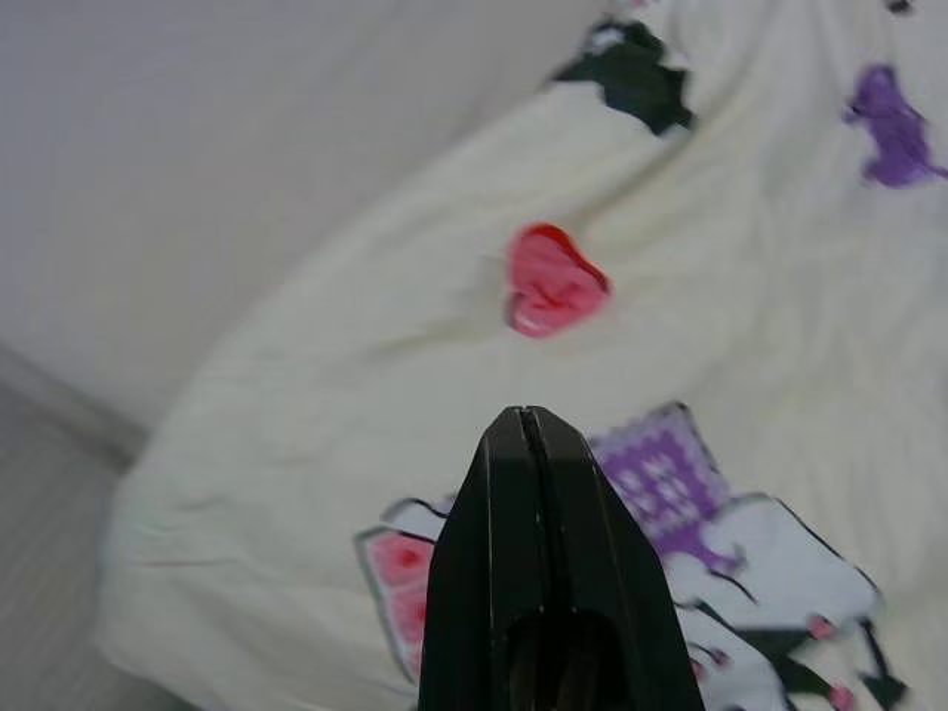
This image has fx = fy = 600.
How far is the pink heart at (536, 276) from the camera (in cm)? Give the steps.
Physical span ≈ 6.2 cm
Edges: (509, 247), (578, 322)
Span in pixels = √((578 - 509)² + (322 - 247)²) = 102 px
Distance = focal length · physical span / span in pixels = 600 · 6.2 / 102 = 36.5 cm
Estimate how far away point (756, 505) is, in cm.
29.9
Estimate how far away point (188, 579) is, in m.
0.325
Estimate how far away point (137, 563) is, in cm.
33.5
